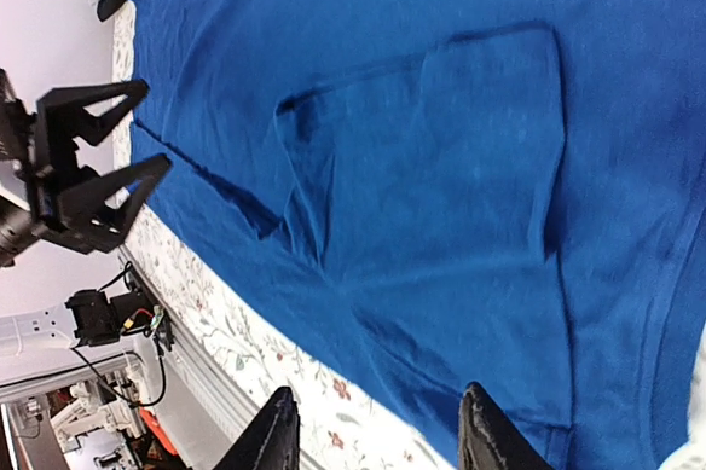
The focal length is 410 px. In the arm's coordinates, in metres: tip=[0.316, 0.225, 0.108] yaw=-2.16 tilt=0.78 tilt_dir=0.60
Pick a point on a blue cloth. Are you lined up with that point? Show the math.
Blue cloth: at (468, 146)
Going straight down, the gripper lands at: (529, 284)
Offset right in the image ≈ -0.034 m
Offset up in the image ≈ 0.056 m
Image right, in the arm's axes = (cos(yaw), sin(yaw)) = (cos(-2.16), sin(-2.16)) = (-0.556, -0.831)
Image up, in the arm's axes = (-sin(yaw), cos(yaw)) = (0.831, -0.556)
Move = offset right · image right + offset up · image up = -0.034 · (-0.556, -0.831) + 0.056 · (0.831, -0.556) = (0.065, -0.003) m
Target = tip + move = (0.316, 0.225) + (0.065, -0.003) = (0.381, 0.222) m
Length of the move = √(0.065² + (-0.003)²) = 0.065 m
Lined up (within 0.02 m)? 0.065 ≥ 0.02, so no
